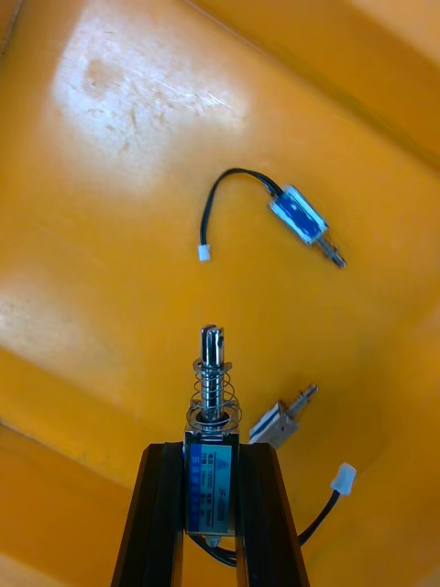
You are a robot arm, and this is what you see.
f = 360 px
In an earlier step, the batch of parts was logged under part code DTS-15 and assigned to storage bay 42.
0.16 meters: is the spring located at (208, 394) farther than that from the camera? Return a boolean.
False
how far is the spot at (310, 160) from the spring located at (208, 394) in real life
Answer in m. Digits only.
0.142
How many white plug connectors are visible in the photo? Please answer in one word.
Two
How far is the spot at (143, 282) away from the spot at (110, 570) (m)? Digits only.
0.161
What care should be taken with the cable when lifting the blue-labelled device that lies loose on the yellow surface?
Avoid pulling on the cable.
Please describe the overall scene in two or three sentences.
A gripper with dark fingers holds a small metal device with a blue label and a plunger surrounded by a coil. Similar metal devices lie below it on a smooth, worn yellow-orange surface with raised sides. Light reflects off the surface towards the upper left.
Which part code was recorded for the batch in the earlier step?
The recorded part code was DTS-15.
